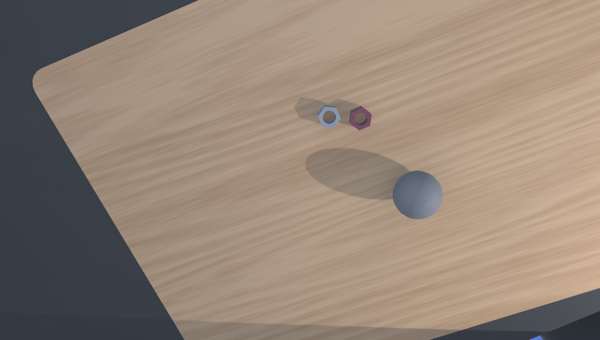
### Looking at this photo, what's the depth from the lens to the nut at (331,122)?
Maybe 330 mm.

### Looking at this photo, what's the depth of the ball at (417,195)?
Maybe 318 mm.

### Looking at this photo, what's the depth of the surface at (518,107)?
Maybe 334 mm.

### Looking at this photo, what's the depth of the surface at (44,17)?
Maybe 309 mm.

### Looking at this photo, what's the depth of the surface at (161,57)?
Maybe 319 mm.

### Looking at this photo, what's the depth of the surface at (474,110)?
Maybe 335 mm.

